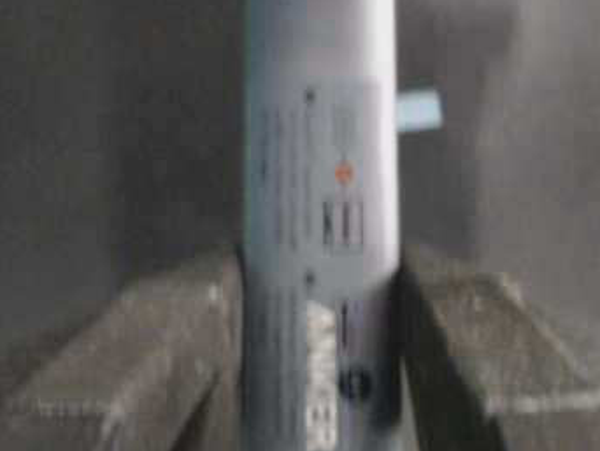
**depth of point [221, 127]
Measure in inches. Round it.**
8 inches.

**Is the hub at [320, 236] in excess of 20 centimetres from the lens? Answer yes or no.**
No.

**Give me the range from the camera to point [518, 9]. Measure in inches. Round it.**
8 inches.

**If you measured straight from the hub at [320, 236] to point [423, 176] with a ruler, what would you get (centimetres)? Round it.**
7 centimetres.

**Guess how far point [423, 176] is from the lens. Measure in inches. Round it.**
8 inches.

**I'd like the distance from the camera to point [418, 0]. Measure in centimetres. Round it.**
21 centimetres.

